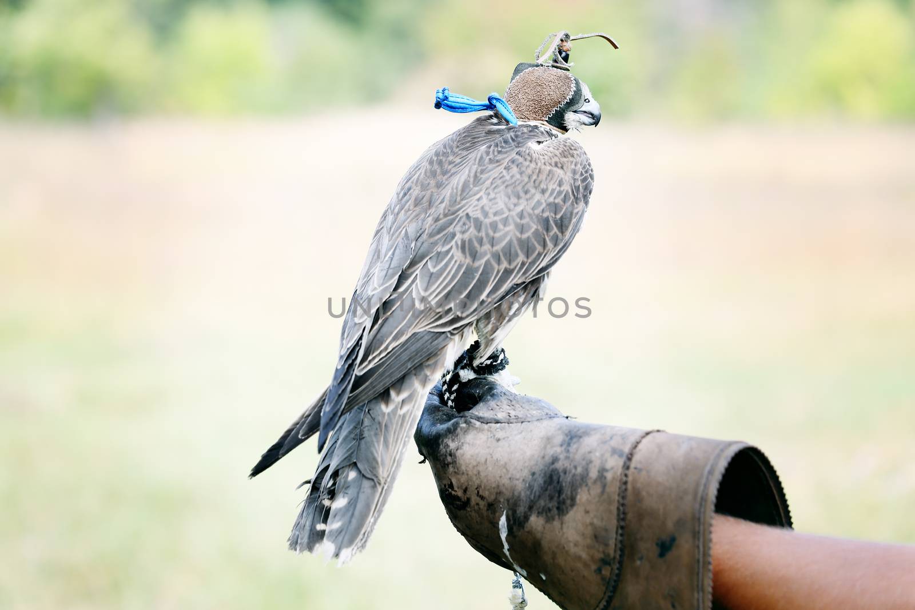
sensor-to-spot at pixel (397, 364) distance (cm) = 78
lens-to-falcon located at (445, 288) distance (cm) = 82
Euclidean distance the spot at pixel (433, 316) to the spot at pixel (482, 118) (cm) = 19
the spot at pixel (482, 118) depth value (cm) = 92
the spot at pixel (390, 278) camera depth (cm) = 82
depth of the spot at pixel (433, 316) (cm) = 81
